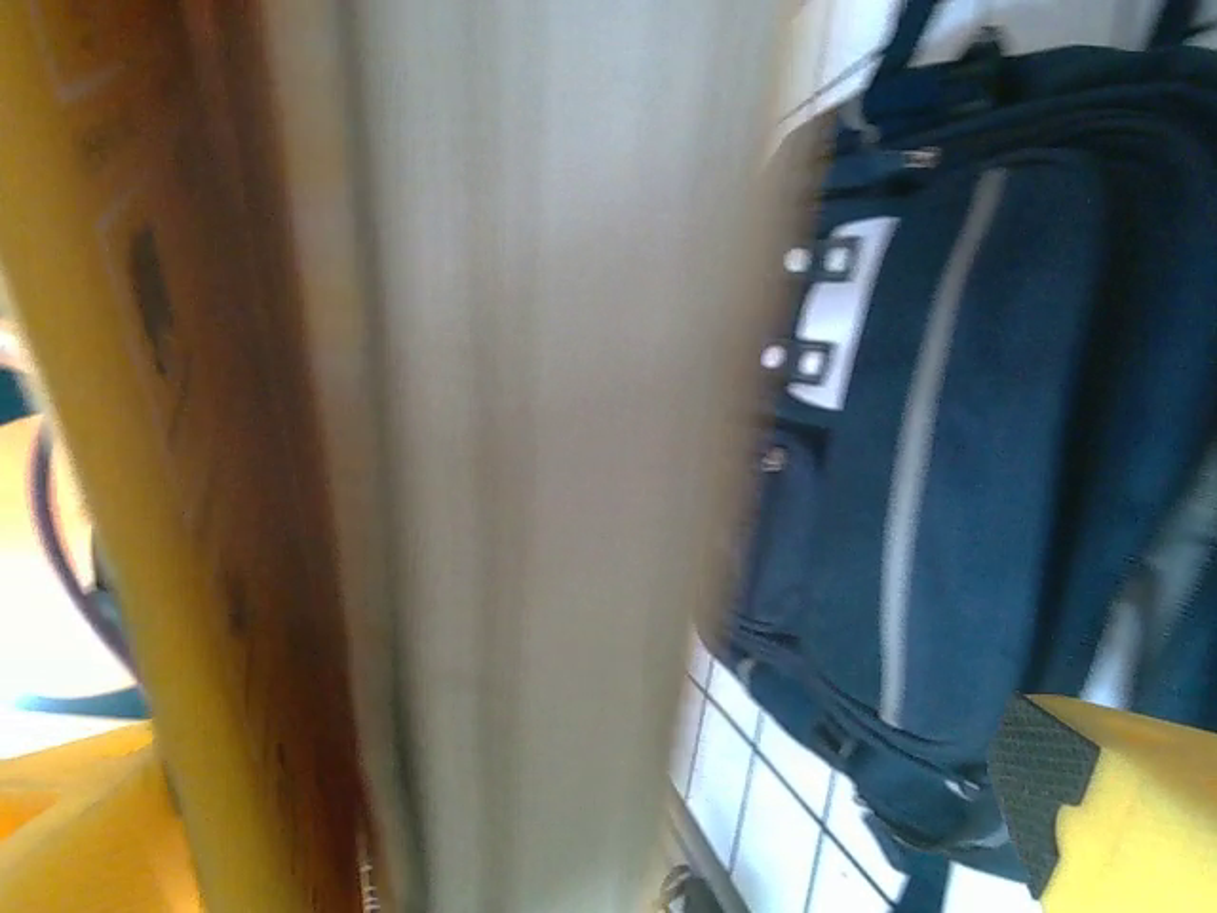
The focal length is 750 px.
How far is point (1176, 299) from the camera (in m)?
0.218
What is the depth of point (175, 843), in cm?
7.4
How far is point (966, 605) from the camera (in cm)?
27.3
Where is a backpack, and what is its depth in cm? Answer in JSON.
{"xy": [982, 466], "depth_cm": 26.9}
